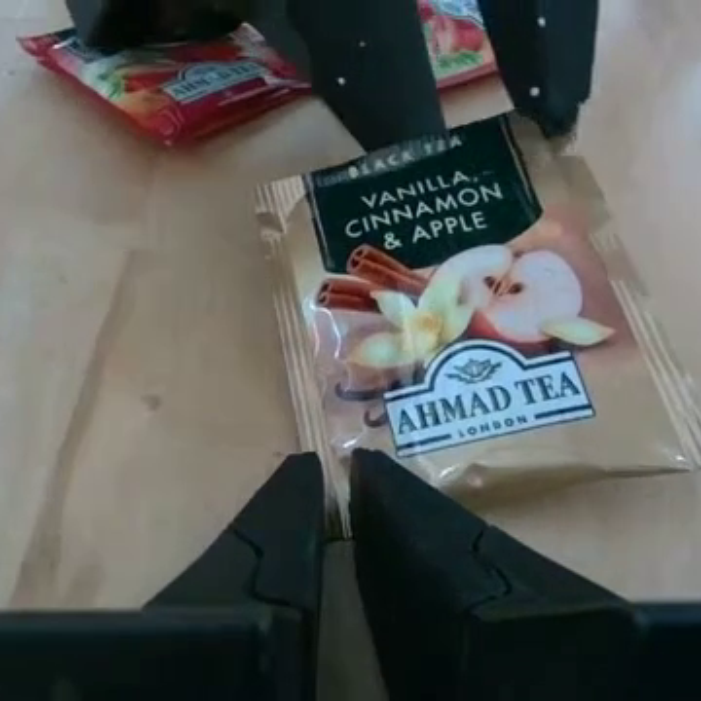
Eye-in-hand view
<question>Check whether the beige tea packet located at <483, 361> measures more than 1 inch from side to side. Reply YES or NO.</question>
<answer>YES</answer>
